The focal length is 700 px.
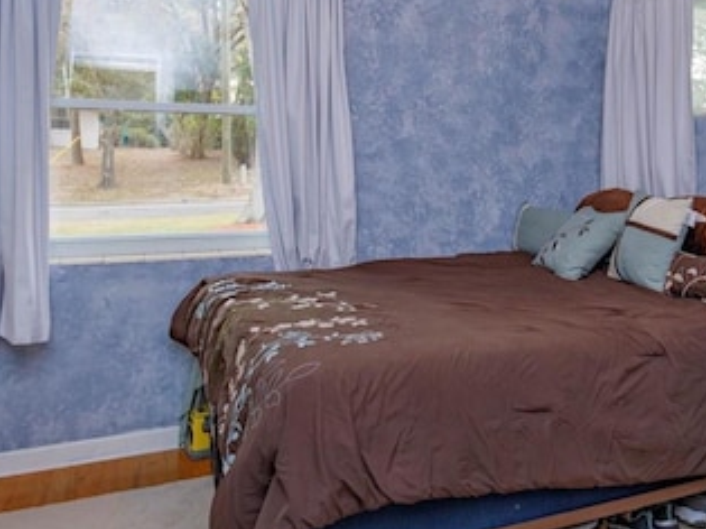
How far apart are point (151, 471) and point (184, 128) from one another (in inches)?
59.0

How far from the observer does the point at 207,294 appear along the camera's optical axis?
2905 mm

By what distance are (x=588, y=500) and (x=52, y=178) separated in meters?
2.55

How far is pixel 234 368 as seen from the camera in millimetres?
2127

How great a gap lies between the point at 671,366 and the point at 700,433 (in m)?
0.25

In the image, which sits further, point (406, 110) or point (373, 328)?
point (406, 110)

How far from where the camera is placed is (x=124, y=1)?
323 cm

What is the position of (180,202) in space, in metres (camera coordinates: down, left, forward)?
(-0.30, 0.78, 3.40)

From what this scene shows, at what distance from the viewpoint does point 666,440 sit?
6.94ft

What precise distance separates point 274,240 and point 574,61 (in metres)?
1.97

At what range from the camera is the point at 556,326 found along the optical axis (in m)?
2.13

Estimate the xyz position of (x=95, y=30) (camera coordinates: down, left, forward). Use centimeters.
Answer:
(-105, 112, 321)

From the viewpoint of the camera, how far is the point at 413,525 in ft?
6.33

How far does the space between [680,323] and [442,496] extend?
99cm

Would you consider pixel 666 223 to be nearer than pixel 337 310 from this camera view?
No

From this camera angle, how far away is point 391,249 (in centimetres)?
357

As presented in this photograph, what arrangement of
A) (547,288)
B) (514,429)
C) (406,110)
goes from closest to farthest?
(514,429) → (547,288) → (406,110)

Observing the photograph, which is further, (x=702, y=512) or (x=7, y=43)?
(x=7, y=43)

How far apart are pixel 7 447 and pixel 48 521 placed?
59 cm

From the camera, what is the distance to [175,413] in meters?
3.34

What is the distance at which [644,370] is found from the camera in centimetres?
208

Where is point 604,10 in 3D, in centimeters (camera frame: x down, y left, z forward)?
(-146, -145, 376)

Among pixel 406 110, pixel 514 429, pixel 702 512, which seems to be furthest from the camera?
pixel 406 110
